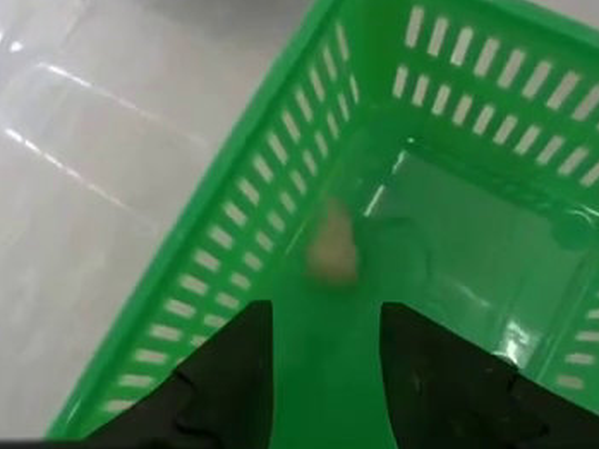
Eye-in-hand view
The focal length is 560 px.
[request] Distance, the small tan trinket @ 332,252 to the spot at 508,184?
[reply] approximately 2.3 inches
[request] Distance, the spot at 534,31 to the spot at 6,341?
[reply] approximately 7.3 inches
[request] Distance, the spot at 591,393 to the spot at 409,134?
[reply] approximately 3.6 inches
